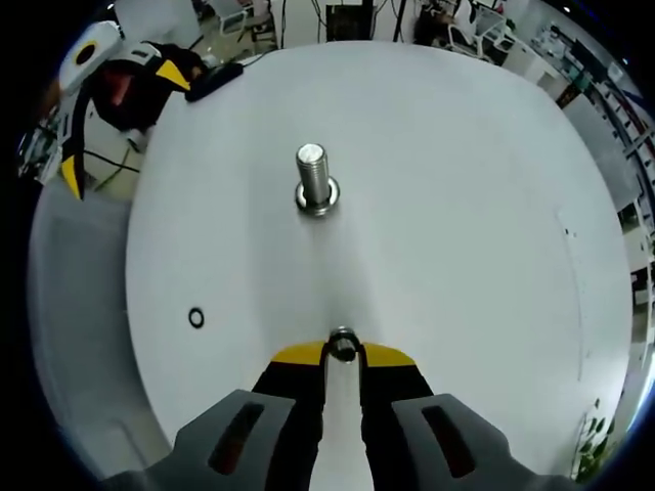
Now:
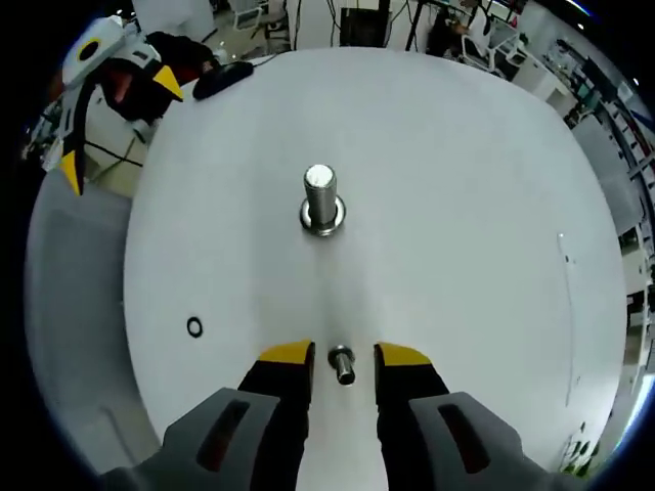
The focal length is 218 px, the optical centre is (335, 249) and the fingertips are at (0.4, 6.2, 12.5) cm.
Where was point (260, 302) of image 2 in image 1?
[259, 288]
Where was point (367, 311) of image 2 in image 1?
[368, 291]
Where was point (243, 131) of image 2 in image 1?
[235, 126]
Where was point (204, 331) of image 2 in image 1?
[205, 321]
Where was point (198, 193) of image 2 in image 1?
[195, 188]
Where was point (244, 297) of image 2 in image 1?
[243, 283]
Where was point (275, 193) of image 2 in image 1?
[270, 181]
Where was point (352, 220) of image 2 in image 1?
[346, 202]
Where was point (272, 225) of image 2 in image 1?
[268, 211]
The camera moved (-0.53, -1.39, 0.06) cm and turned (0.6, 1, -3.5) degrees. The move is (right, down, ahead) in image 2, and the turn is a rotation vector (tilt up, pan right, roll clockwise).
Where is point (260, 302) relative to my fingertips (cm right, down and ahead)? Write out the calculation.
In image 1: (259, 288)
Lens distortion: too large to triangulate
Depth by eye: about 16.4 cm
Right of the camera: about -6.0 cm
Down from the camera: about 4.2 cm
From the fingertips = (right, down, depth) - fingertips = (-6.0, 4.2, 16.4) - (0.4, 6.2, 12.5) = (-6.4, -2.0, 3.9) cm
Is that point where the fingertips would close? no
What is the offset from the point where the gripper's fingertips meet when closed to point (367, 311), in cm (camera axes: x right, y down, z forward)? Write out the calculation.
In image 1: (368, 291)
Lens distortion: too large to triangulate
Depth by eye: about 16.4 cm
Right of the camera: about 2.6 cm
Down from the camera: about 4.8 cm
From the fingertips = (right, down, depth) - fingertips = (2.6, 4.8, 16.4) - (0.4, 6.2, 12.5) = (2.2, -1.4, 3.9) cm
Is that point where the fingertips would close? no
